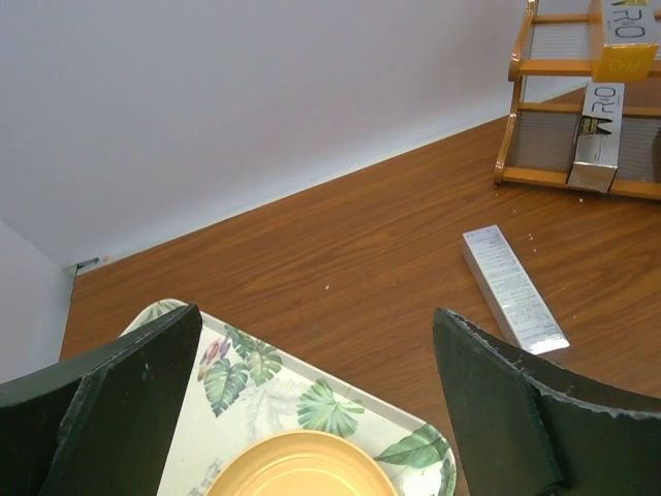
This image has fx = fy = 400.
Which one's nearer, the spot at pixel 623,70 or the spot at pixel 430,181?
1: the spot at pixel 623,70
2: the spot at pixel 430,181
1
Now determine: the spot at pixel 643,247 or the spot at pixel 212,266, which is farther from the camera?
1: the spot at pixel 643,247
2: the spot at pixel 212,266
2
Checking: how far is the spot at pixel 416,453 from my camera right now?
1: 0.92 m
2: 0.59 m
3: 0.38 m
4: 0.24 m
3
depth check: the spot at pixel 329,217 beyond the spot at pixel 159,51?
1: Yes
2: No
1
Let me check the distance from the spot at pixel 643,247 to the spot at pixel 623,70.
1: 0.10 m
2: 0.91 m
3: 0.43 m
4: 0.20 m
4
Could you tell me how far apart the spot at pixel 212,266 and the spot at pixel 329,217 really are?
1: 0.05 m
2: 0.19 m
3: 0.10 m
2
